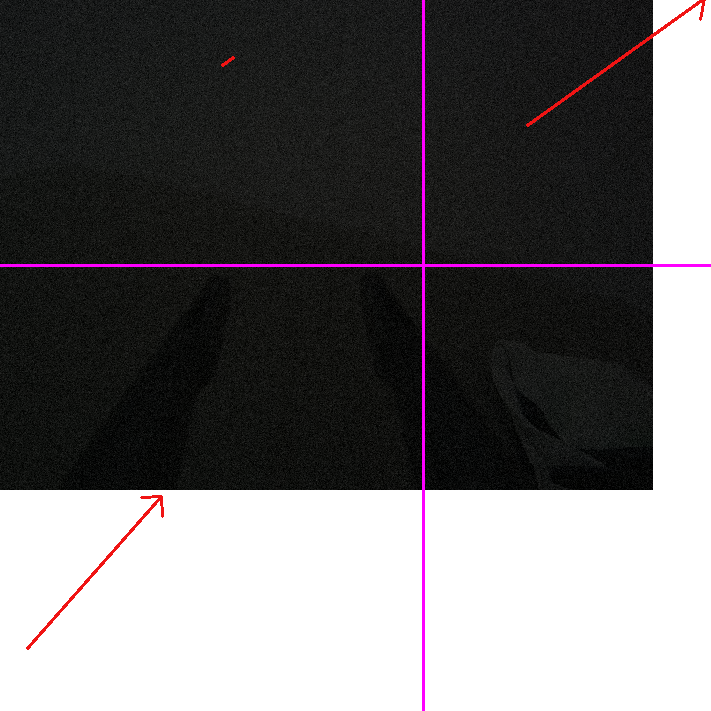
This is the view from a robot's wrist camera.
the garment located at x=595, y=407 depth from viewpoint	27.6 cm
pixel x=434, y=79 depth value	52.2 cm
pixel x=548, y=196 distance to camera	62.5 cm
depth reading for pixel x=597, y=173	60.1 cm
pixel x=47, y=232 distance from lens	30.6 cm
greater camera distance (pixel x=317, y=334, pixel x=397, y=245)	pixel x=397, y=245
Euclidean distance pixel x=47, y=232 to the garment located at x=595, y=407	51.2 cm
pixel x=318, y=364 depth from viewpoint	25.4 cm
